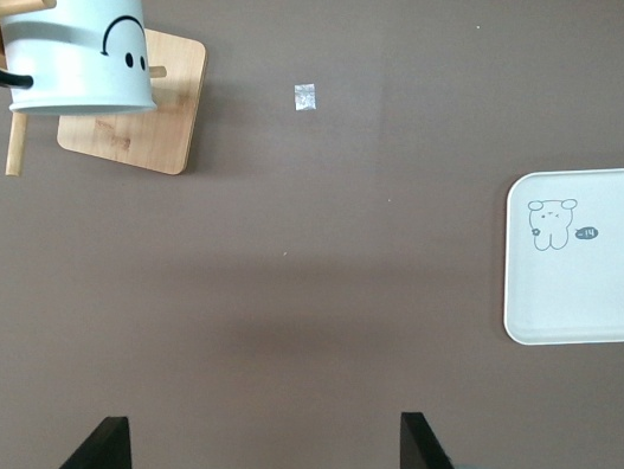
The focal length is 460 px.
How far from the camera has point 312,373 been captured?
60.7 centimetres

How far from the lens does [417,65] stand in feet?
1.819

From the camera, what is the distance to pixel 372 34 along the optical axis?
0.550 metres

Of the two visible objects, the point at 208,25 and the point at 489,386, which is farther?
the point at 489,386

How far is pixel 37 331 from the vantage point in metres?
0.600

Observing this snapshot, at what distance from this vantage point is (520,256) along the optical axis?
0.583 m

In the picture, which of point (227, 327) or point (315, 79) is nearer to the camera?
point (315, 79)

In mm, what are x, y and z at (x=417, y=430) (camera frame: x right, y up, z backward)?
(31, -58, -133)

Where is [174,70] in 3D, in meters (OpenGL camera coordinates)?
(-0.163, 0.194, -0.544)

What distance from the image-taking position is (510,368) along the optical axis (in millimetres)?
605

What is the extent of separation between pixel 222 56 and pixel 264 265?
0.854 ft

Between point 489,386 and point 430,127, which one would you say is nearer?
point 430,127

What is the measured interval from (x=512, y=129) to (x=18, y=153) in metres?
0.517

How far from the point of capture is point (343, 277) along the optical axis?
58.9cm

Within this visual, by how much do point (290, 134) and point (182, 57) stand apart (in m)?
0.155

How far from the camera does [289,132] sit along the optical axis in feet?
1.853

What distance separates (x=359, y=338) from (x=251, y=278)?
0.528 feet

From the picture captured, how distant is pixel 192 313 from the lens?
596mm

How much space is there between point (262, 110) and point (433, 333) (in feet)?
1.172

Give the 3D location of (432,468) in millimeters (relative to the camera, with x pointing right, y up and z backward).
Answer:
(30, -59, -114)

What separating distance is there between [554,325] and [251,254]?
401mm
